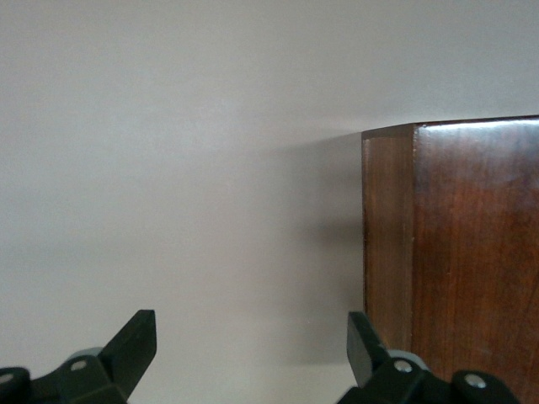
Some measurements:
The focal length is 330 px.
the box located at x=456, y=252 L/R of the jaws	right
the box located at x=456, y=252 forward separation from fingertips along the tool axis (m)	0.163
